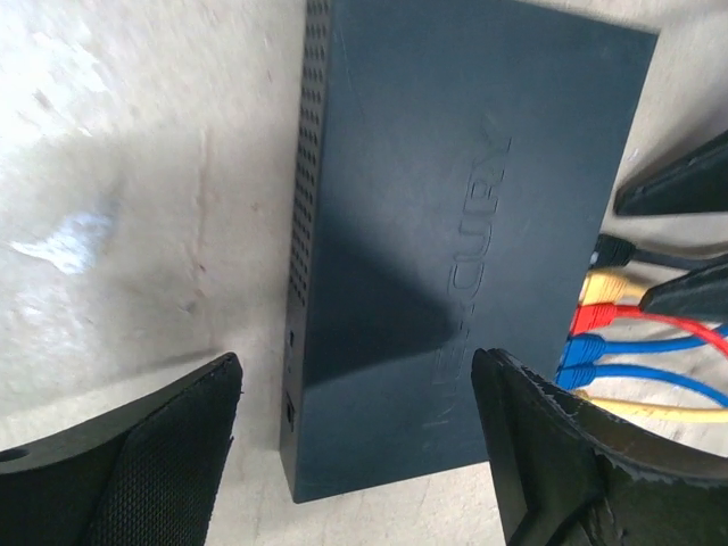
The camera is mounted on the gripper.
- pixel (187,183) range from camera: 0.136 m
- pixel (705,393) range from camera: 0.241 m
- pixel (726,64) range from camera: 0.184 m
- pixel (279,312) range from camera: 0.161 m
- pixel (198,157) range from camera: 0.134 m
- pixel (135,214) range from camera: 0.135 m
